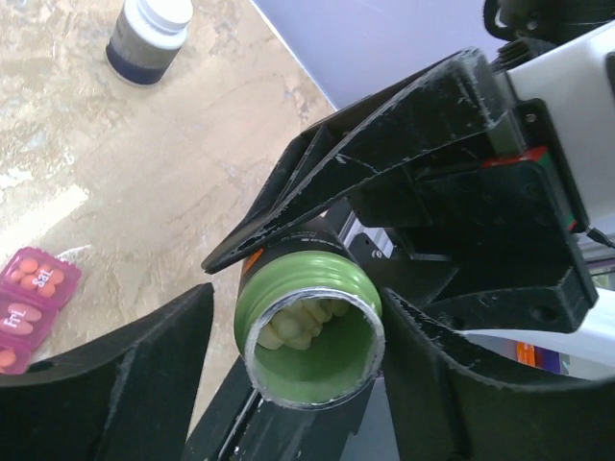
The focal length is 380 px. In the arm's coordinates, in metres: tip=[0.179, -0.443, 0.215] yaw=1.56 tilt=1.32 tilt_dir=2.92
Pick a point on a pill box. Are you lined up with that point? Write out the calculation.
Pill box: pixel (41, 279)
Going straight down, the gripper lands at: (292, 295)
Offset right in the picture: about -0.074 m
Offset up in the picture: about 0.033 m
Picture right, in the arm's axes = (cos(yaw), sin(yaw)) = (cos(1.56), sin(1.56)) = (0.011, 1.000)
Picture up, in the arm's axes = (-sin(yaw), cos(yaw)) = (-1.000, 0.011)
Move = offset right * picture right + offset up * picture up = -0.074 * (0.011, 1.000) + 0.033 * (-1.000, 0.011) = (-0.034, -0.074) m
Target = tip + move = (0.179, -0.443) + (-0.034, -0.074) = (0.145, -0.517) m
Distance to move = sqrt((-0.034)^2 + (-0.074)^2) = 0.081 m
Lined up (within 0.02 m)? 0.081 >= 0.02, so no
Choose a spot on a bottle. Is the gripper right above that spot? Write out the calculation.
Bottle: pixel (150, 33)
Going straight down, the gripper lands at: (292, 295)
Offset right in the picture: about -0.054 m
Offset up in the picture: about 0.226 m
Picture right, in the arm's axes = (cos(yaw), sin(yaw)) = (cos(1.56), sin(1.56)) = (0.011, 1.000)
Picture up, in the arm's axes = (-sin(yaw), cos(yaw)) = (-1.000, 0.011)
Move = offset right * picture right + offset up * picture up = -0.054 * (0.011, 1.000) + 0.226 * (-1.000, 0.011) = (-0.227, -0.052) m
Target = tip + move = (0.179, -0.443) + (-0.227, -0.052) = (-0.048, -0.495) m
Distance to move = sqrt((-0.227)^2 + (-0.052)^2) = 0.233 m
Lined up (within 0.02 m)? 0.233 >= 0.02, so no
